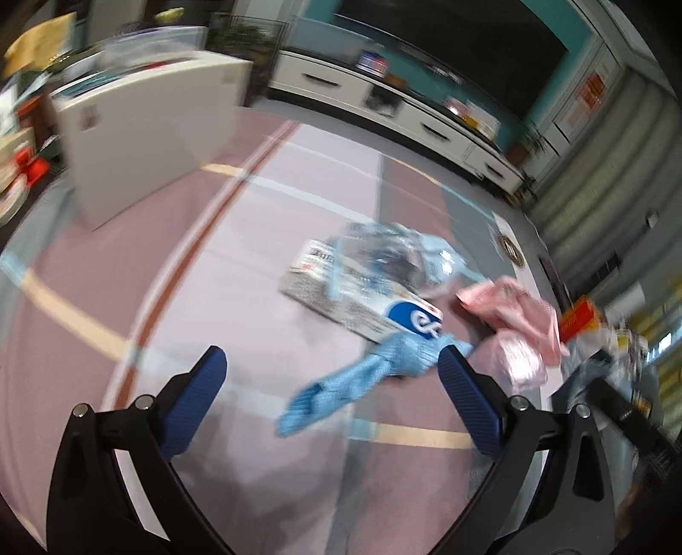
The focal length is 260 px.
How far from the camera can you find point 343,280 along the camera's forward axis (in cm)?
18.7

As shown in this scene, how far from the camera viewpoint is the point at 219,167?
0.829 ft

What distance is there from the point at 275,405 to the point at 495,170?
2212 mm

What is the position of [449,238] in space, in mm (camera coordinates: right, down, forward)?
(163, -51, 334)

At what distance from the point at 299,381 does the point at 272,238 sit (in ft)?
0.402

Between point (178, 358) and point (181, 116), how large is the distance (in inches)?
7.78

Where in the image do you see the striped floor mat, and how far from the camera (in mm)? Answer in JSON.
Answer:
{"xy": [239, 299], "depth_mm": 181}

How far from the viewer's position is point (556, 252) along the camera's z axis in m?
1.751

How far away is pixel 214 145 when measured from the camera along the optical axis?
238 millimetres

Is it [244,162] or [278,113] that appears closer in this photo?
[244,162]

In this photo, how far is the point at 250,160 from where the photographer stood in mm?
277

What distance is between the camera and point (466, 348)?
0.748 feet

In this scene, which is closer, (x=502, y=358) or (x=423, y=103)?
(x=502, y=358)

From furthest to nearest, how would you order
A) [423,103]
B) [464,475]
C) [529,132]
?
1. [529,132]
2. [423,103]
3. [464,475]

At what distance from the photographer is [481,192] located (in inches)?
70.78

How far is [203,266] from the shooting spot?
0.184m

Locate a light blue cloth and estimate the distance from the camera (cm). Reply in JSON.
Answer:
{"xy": [362, 376], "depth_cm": 16.4}

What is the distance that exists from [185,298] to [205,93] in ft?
0.590

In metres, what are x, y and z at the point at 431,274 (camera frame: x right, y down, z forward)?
(0.085, -0.001, 0.211)
